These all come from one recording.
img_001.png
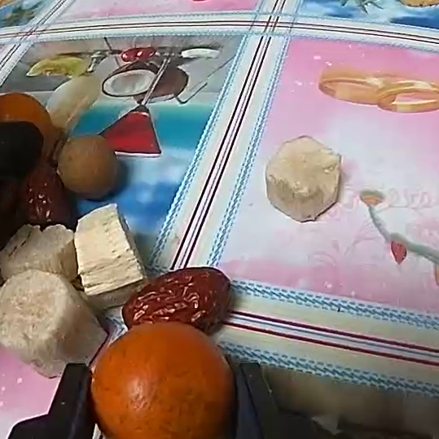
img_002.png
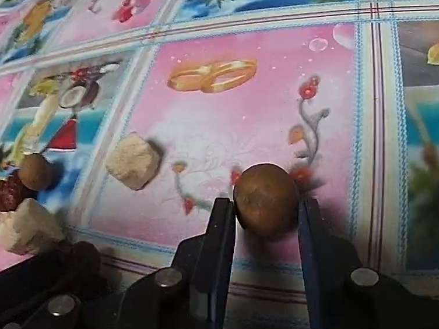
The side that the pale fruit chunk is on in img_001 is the right.
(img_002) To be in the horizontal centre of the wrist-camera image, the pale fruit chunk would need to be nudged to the right.
